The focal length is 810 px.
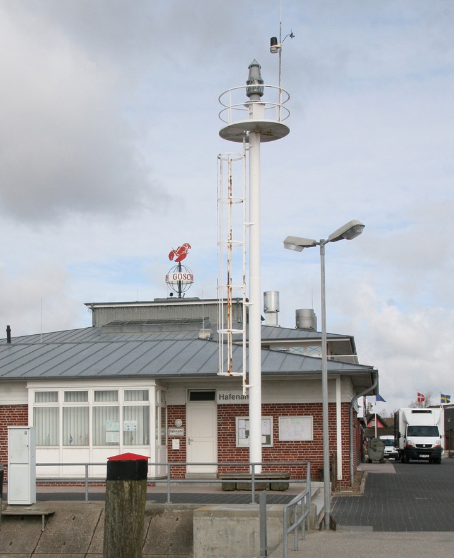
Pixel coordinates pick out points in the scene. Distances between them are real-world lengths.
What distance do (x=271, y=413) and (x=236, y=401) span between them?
1.07 m

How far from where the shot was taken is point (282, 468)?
22172 mm

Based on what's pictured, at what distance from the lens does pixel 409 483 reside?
1002 inches

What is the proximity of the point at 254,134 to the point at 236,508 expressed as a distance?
390 inches

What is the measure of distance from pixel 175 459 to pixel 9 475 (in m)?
8.27

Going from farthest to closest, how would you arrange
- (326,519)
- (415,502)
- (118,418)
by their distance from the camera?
(118,418)
(415,502)
(326,519)

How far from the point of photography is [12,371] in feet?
77.0

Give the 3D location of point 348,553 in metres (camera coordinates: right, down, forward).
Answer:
(1.72, 3.90, 11.51)

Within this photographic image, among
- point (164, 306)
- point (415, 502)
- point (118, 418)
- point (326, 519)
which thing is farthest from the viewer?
point (164, 306)

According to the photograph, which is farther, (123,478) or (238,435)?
(238,435)

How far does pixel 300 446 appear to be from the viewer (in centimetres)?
2208

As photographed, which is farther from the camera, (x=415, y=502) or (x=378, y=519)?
(x=415, y=502)

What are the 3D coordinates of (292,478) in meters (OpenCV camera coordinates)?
(1.74, 5.32, 21.67)

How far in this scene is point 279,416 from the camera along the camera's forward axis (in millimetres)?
22266

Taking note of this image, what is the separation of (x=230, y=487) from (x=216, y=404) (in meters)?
3.73

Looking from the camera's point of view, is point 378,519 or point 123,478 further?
point 378,519

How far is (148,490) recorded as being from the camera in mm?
19578

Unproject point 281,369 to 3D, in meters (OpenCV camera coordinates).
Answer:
(1.46, 2.43, 21.73)

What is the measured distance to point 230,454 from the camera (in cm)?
2250

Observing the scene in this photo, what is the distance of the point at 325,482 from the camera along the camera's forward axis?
50.1ft

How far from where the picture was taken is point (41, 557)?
14.8m

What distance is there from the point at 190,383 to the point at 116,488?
11.5 meters

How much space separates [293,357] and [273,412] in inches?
72.9
